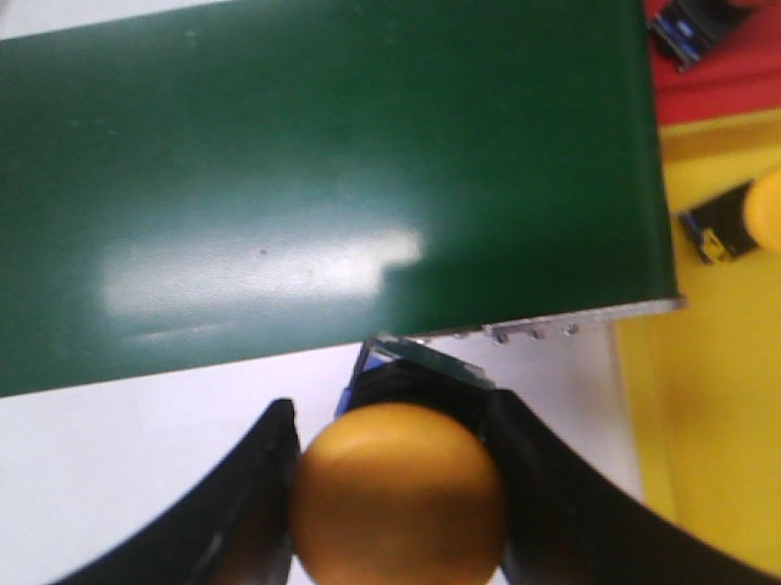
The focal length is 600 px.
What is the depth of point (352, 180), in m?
0.245
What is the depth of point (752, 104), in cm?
27.0
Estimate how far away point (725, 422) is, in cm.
30.0
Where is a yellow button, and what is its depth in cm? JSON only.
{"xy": [763, 200], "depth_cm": 22.6}
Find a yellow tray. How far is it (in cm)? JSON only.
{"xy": [703, 362], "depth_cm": 30.0}
